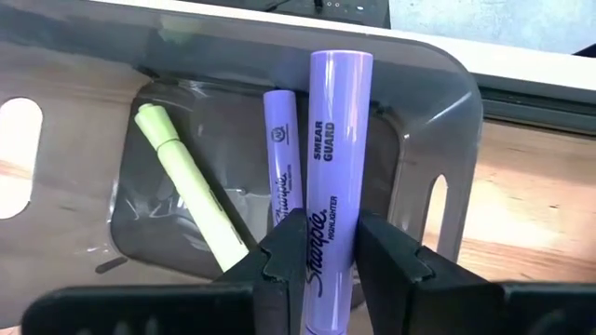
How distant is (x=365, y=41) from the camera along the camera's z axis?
0.352 ft

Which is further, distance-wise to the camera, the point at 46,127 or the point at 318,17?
the point at 46,127

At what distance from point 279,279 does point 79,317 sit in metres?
0.03

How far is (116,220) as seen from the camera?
20.4 centimetres

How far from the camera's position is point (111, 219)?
0.20 meters

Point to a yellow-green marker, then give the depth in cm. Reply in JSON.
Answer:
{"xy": [191, 186], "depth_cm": 17.5}

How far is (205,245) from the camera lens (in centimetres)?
19.4

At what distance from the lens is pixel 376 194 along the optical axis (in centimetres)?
17.9

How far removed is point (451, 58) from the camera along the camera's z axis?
0.323 feet

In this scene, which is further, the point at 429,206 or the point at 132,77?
the point at 132,77

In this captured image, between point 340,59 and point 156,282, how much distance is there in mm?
191

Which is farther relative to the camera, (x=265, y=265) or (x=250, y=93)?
(x=250, y=93)

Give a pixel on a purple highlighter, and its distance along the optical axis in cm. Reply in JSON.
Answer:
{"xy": [336, 140], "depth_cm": 8.5}

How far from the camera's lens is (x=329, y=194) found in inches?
3.48

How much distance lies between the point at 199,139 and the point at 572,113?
206 mm

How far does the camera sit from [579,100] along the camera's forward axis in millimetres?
147

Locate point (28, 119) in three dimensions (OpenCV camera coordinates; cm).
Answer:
(-19.9, -3.5, 21.6)

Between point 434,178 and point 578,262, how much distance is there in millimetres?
89

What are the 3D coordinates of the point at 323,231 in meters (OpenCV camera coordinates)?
(0.006, 0.019, 0.091)
